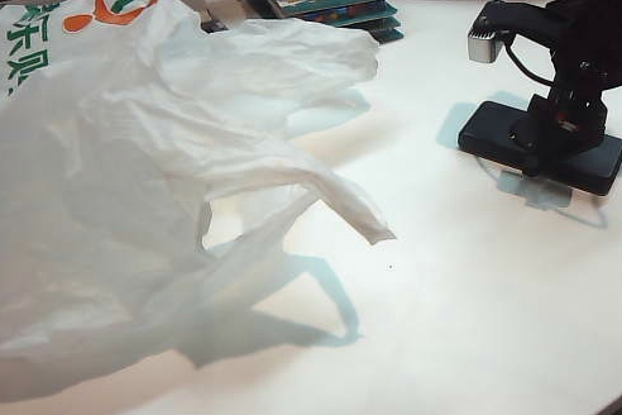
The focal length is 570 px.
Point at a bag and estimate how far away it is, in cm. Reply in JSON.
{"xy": [120, 119], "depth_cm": 27.4}
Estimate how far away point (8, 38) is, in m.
0.334
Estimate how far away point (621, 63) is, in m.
0.426
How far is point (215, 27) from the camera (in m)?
0.704
